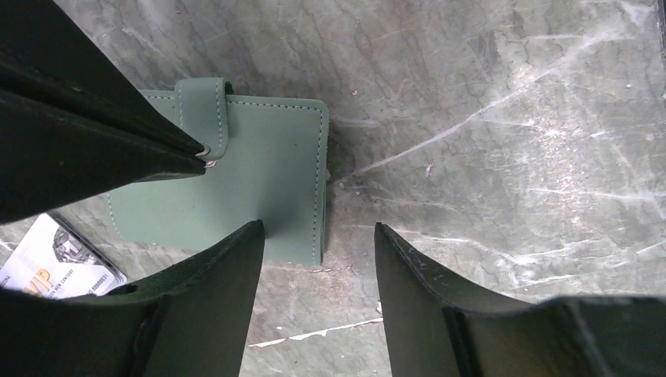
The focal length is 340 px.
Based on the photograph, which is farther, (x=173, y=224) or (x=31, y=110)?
(x=173, y=224)

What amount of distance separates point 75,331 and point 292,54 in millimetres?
124

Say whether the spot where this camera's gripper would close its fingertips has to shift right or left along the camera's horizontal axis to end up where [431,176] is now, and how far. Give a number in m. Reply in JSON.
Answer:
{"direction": "right", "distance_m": 0.050}

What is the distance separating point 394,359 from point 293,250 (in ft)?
0.234

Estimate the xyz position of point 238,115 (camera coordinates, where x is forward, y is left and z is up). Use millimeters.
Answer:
(141, 39, 31)

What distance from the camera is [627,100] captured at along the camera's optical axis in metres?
0.126

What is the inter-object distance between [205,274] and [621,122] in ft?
0.516

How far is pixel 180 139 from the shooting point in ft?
0.370

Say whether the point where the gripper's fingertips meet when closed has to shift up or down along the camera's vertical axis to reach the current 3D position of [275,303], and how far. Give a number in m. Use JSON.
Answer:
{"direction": "down", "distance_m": 0.045}

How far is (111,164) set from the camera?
0.083m

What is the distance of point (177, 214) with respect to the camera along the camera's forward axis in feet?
0.525

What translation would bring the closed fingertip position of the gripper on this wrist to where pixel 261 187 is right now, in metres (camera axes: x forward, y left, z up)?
(0.001, 0.025, 0.019)

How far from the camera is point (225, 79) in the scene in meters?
0.137

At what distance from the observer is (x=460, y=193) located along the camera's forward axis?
0.488 feet

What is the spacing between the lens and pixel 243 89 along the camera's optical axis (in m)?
0.150

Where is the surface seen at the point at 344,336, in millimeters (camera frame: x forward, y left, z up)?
(186, -7, -80)

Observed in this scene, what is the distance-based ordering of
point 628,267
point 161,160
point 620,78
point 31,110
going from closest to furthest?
point 31,110
point 161,160
point 620,78
point 628,267

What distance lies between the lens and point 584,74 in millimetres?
126

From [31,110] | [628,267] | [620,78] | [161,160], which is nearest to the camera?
[31,110]

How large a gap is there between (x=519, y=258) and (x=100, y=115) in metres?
0.167

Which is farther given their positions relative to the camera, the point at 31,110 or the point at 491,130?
the point at 491,130

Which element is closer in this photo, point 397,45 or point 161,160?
point 161,160

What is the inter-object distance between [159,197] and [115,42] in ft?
0.240

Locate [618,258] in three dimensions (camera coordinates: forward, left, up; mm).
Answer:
(146, -125, -29)

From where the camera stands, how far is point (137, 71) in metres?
0.156

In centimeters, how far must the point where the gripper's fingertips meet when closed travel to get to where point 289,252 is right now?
2.1

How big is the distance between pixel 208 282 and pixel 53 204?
1.43 inches
